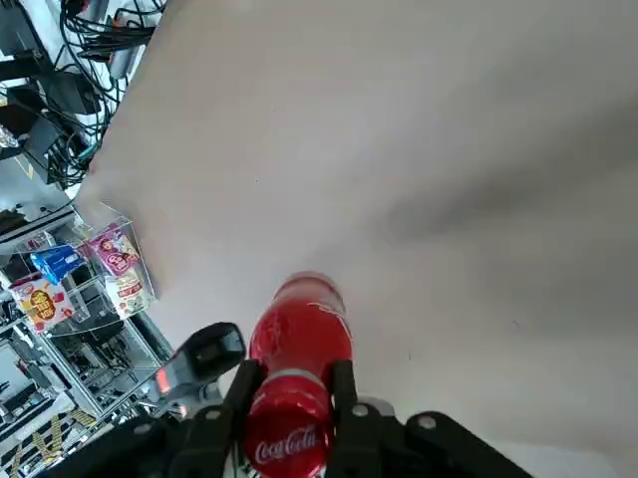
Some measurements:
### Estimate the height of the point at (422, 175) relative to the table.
It's 0.0 inches up.

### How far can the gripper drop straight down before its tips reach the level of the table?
The drop is 14.0 inches.

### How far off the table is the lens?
The camera is at 16.8 inches.

